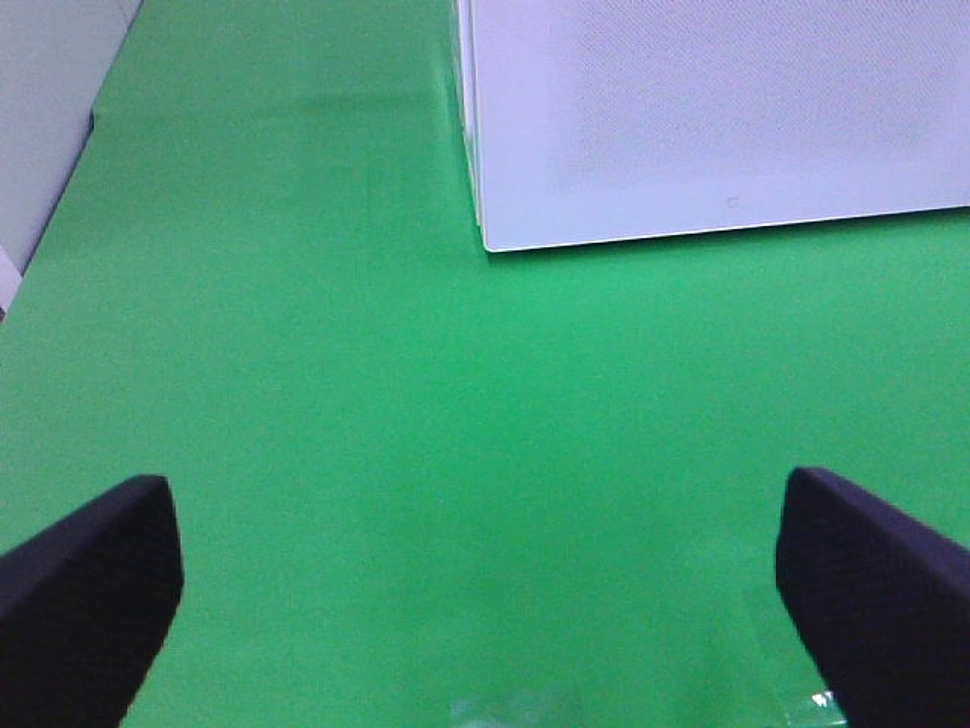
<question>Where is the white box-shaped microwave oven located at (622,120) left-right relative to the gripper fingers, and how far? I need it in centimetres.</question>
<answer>right: 9.8 cm</answer>
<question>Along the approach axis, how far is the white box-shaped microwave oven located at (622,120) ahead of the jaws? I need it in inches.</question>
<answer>approx. 16.2 in</answer>
